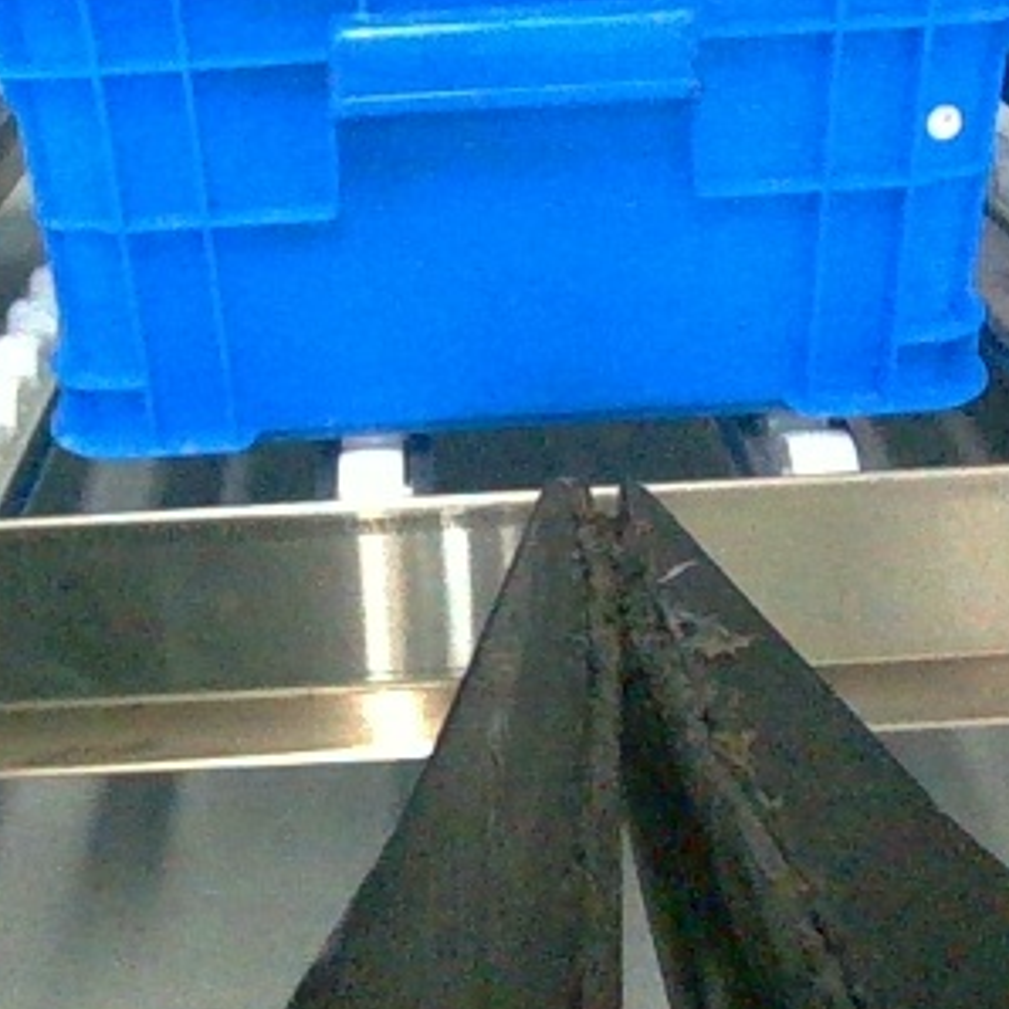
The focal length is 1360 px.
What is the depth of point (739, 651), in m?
0.079
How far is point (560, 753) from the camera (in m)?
0.079
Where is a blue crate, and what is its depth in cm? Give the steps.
Location: (512, 110)
Endpoints: (29, 146), (995, 87)
Apparent size = sqrt((995 - 29)**2 + (146 - 87)**2) = 968 px
Real size ~ 29.2 cm
Depth = focal length * real size / apparent size = 1360 * 29.2 / 968 = 41.0 cm
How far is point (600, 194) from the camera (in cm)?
41.4
